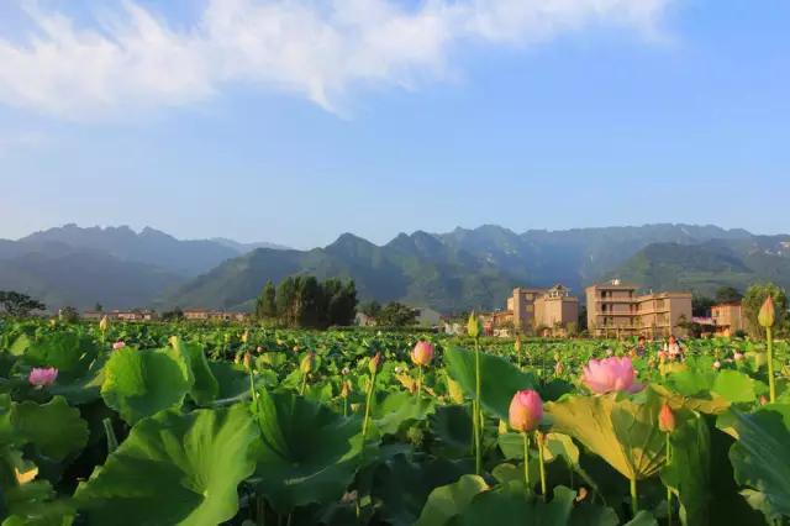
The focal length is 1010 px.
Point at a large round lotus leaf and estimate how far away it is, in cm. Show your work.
Position in the image: (304, 451)
Endpoints: (279, 393), (326, 501)
Span in the image = sqrt((326 - 279)**2 + (501 - 393)**2) = 118 px
Actual span ~ 41.8 cm
Distance = focal length * actual span / span in the image = 1010 * 41.8 / 118 = 357.8 cm
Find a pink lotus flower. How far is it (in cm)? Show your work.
Position in the image: (611, 375)
Endpoints: (584, 373), (641, 384)
Span in the image = sqrt((641 - 584)**2 + (384 - 373)**2) = 58 px
Actual span ~ 20.6 cm
Distance = focal length * actual span / span in the image = 1010 * 20.6 / 58 = 358.7 cm
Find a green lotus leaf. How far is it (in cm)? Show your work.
Position in the image: (615, 430)
Endpoints: (548, 403), (664, 451)
Span in the image = sqrt((664 - 548)**2 + (451 - 403)**2) = 126 px
Actual span ~ 44.0 cm
Distance = focal length * actual span / span in the image = 1010 * 44.0 / 126 = 352.7 cm
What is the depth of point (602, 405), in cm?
354.9
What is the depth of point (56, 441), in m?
3.603
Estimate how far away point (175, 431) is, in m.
3.559
